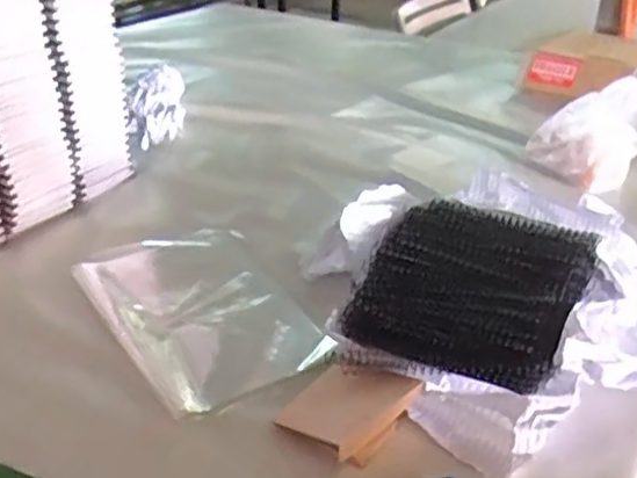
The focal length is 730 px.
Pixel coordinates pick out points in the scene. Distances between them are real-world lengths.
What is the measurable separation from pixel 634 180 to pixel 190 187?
0.540 meters

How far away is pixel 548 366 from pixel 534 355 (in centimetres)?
1.4

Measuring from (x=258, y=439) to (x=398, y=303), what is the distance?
0.515 feet

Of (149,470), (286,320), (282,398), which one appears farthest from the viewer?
(286,320)

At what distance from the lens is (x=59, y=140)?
2.575 ft

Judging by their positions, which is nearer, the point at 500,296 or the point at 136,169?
the point at 500,296

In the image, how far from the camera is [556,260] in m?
0.593

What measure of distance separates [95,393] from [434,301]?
276 millimetres

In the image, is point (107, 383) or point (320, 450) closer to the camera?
point (320, 450)

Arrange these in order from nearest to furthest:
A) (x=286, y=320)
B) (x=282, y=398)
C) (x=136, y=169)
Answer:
(x=282, y=398) < (x=286, y=320) < (x=136, y=169)

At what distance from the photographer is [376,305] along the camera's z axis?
0.601m

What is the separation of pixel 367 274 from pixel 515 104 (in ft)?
1.934

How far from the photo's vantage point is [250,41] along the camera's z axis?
150.9 centimetres

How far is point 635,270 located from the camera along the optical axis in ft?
2.173

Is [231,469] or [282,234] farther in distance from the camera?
[282,234]

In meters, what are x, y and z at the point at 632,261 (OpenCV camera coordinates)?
(0.291, 0.021, 0.664)

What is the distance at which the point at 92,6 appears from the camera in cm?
77.7

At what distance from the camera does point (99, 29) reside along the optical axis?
79.3 centimetres

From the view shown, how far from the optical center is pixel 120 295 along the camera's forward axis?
0.680 metres

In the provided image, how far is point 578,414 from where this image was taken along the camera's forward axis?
0.535 metres

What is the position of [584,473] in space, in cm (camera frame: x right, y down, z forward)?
(19.1, 16.9, 51.7)

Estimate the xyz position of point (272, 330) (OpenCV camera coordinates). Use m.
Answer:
(-0.041, 0.080, 0.644)

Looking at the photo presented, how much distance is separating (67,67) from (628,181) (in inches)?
25.95
